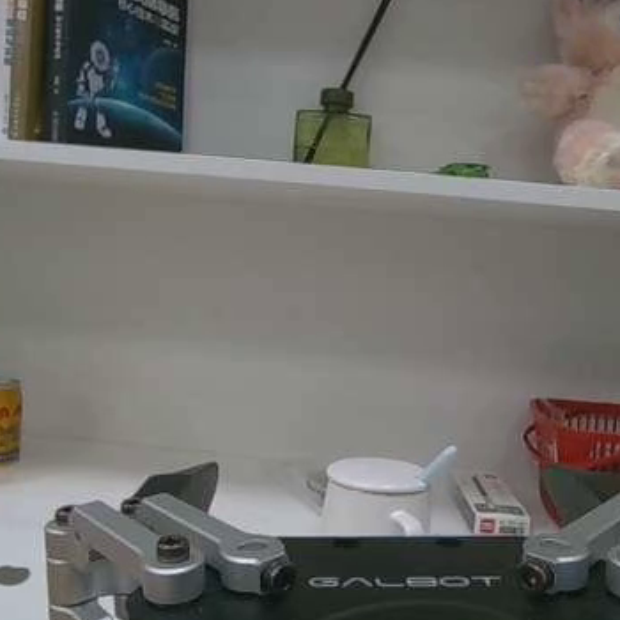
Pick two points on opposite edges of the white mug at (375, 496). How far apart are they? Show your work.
Physical span ≈ 8.0 cm
Edges: (325, 496), (429, 496)
Apparent span = 429 − 325 = 104 px
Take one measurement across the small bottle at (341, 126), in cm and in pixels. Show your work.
Physical span ≈ 8.6 cm
Edges: (297, 123), (371, 129)
Apparent span = √((371 − 297)² + (129 − 123)²) = 74 px
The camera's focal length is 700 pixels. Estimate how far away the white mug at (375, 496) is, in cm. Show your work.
Distance = focal length × physical span / apparent span = 700 × 8.0 / 104 = 53.8 cm
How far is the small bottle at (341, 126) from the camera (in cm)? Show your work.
Distance = focal length × physical span / apparent span = 700 × 8.6 / 74 = 81.4 cm
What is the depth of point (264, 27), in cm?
83.6
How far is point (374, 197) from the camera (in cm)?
68.8
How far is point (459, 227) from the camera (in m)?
0.843
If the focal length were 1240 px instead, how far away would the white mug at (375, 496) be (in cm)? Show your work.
Distance = focal length × physical span / apparent span = 1240 × 8.0 / 104 = 95.4 cm
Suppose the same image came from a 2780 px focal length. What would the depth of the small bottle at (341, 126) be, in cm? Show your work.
Distance = focal length × physical span / apparent span = 2780 × 8.6 / 74 = 323.1 cm
